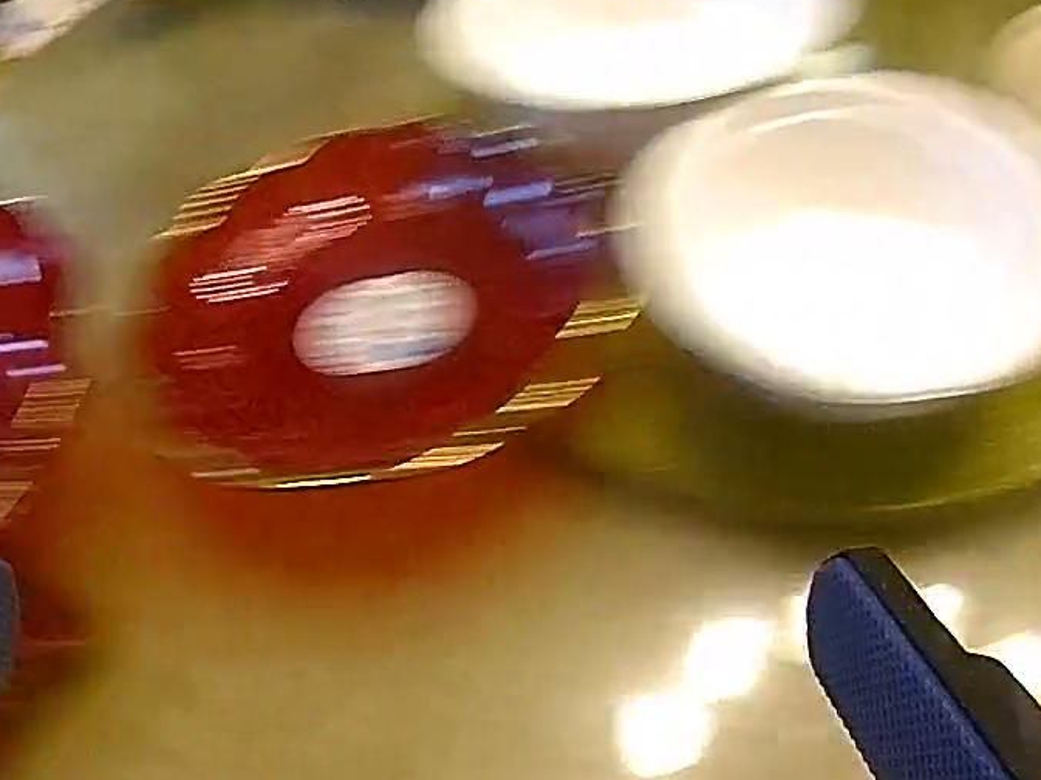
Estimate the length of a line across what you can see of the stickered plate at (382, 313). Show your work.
Actual size ≈ 14.8 cm
Opposite edges: (153, 373), (600, 238)
Size in pixels = √((600 − 153)² + (373 − 238)²) = 467 px
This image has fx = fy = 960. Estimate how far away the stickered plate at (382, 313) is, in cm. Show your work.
Distance = focal length × actual size ÷ size in pixels = 960 × 14.8 ÷ 467 = 30.4 cm
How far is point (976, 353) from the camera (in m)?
0.212
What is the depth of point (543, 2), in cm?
38.8
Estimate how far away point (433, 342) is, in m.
0.305
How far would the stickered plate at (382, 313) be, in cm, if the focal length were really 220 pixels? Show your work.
Distance = focal length × actual size ÷ size in pixels = 220 × 14.8 ÷ 467 = 7.0 cm
